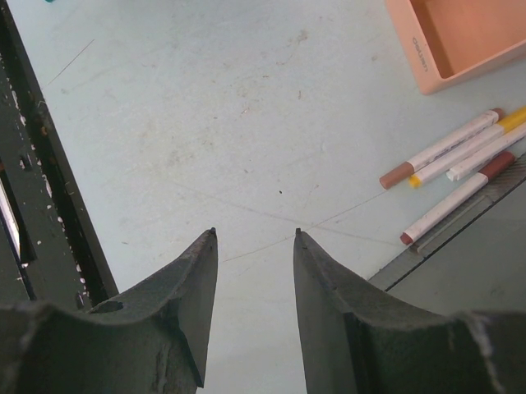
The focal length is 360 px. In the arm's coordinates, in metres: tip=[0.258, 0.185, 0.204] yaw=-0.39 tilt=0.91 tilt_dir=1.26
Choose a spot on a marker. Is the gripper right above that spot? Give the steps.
Marker: pixel (503, 160)
Going straight down, the gripper lands at: (275, 218)
Offset right in the picture ≈ 0.205 m
Offset up in the picture ≈ 0.053 m
Picture right, in the arm's axes = (cos(yaw), sin(yaw)) = (cos(-0.39), sin(-0.39)) = (0.925, -0.380)
Picture up, in the arm's axes = (-sin(yaw), cos(yaw)) = (0.380, 0.925)
Move = offset right · picture right + offset up · picture up = 0.205 · (0.925, -0.380) + 0.053 · (0.380, 0.925) = (0.210, -0.029) m
New position = tip + move = (0.258, 0.185) + (0.210, -0.029) = (0.468, 0.156) m
Distance to move = √(0.210² + (-0.029)²) = 0.212 m
Lined up (within 0.02 m)? 0.212 ≥ 0.02, so no
